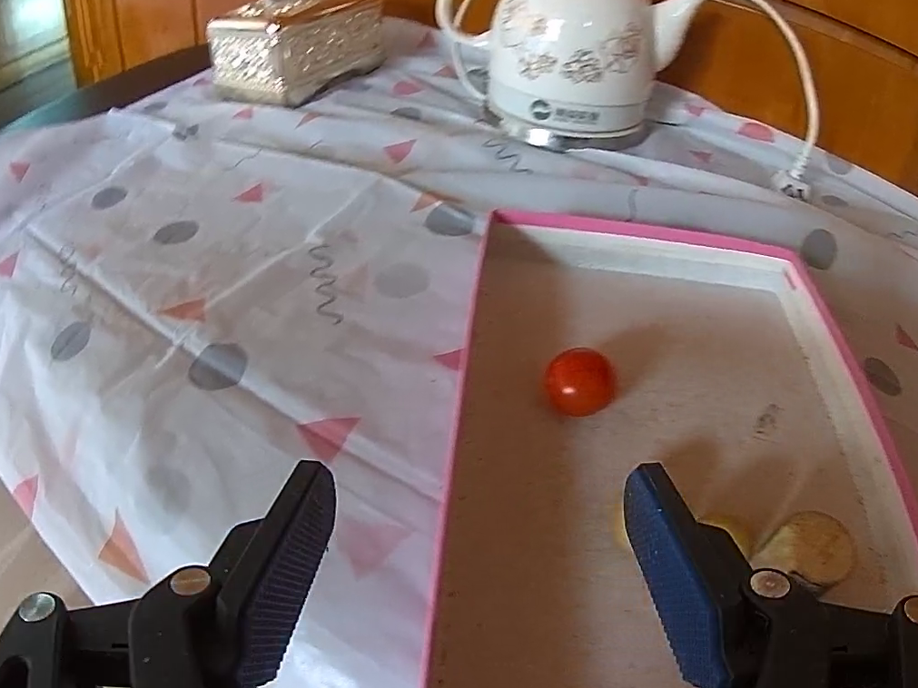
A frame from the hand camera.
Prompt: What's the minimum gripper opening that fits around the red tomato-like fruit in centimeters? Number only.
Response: 3.0

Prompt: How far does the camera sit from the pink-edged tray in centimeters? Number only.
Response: 21.3

